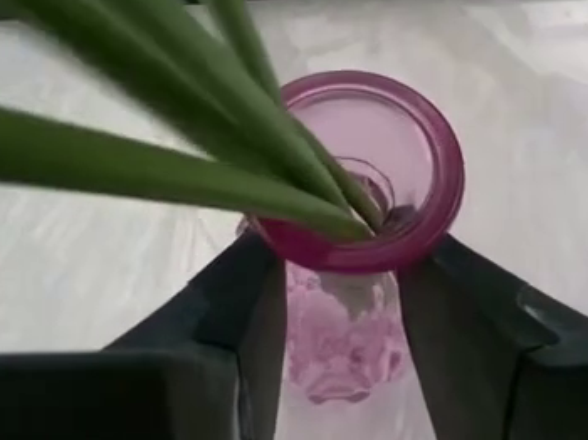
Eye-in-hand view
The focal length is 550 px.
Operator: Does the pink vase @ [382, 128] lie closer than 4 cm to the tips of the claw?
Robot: Yes.
